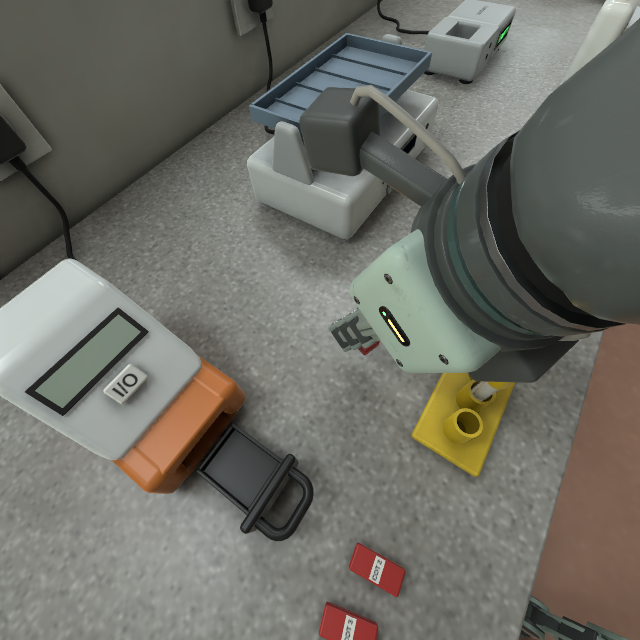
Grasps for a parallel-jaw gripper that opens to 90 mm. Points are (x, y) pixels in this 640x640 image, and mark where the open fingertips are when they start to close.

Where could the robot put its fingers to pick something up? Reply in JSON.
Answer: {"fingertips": [[365, 599], [385, 537]]}

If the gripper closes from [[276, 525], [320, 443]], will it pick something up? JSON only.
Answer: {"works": false, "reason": "finger_hits_object"}

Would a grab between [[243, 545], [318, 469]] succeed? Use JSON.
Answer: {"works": true}

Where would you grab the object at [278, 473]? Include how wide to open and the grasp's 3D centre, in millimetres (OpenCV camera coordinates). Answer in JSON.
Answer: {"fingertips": [[260, 481], [317, 527]], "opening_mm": 57, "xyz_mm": [-25, 146, 256]}

